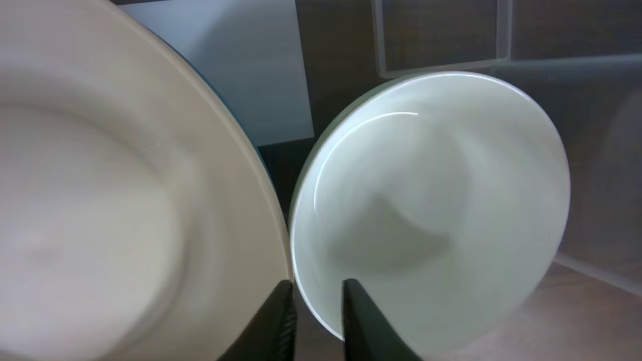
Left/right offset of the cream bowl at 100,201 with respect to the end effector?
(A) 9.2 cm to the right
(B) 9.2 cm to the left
B

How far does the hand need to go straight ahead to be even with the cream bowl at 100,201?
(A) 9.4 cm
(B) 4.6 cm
B

